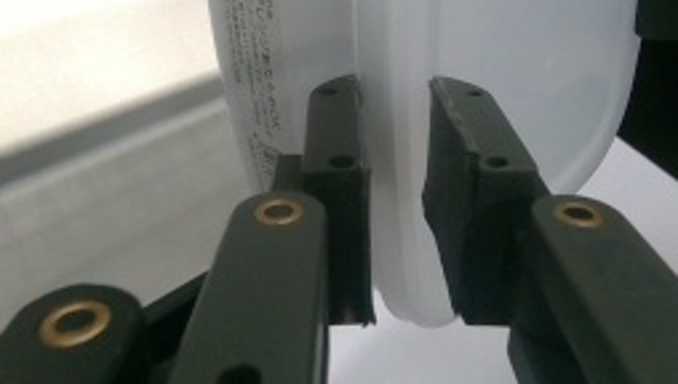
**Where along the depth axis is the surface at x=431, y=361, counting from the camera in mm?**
380 millimeters

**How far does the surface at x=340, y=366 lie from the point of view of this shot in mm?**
363 millimeters

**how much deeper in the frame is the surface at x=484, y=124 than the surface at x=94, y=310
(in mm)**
31 millimeters

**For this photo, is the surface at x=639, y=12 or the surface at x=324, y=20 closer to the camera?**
the surface at x=324, y=20

